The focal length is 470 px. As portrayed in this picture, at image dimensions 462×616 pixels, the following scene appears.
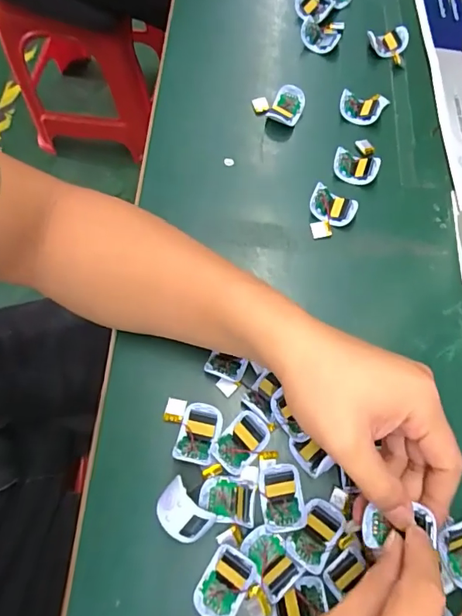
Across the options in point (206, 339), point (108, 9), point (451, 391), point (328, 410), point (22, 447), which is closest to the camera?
point (328, 410)

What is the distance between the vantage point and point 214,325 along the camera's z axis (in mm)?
323

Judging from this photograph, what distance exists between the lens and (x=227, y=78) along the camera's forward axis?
0.51m

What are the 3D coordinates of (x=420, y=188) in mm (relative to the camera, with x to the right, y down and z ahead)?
(187, -118, 437)

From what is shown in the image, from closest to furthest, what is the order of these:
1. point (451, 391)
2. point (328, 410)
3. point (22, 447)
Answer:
point (328, 410) < point (451, 391) < point (22, 447)

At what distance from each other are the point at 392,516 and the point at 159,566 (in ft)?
0.54

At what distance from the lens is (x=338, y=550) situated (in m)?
0.34

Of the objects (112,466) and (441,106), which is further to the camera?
(441,106)

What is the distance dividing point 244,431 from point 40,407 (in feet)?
0.90

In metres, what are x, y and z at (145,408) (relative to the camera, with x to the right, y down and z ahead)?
(-0.067, 0.079, 0.393)

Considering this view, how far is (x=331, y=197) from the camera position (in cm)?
42.5

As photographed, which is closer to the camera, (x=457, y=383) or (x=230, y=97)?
(x=457, y=383)

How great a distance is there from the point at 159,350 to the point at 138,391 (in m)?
0.04

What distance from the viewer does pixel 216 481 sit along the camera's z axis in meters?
0.35

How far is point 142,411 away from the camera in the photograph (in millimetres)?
393

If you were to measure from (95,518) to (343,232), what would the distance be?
30.4 cm

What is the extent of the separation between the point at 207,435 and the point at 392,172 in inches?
11.77

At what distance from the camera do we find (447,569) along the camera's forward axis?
332mm

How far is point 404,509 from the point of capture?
0.917 feet

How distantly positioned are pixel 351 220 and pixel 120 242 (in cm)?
20.7

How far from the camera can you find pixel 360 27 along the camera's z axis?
504 mm

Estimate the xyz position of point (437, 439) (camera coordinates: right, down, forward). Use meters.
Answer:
(0.119, 0.074, 0.269)

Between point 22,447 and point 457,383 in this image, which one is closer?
point 457,383
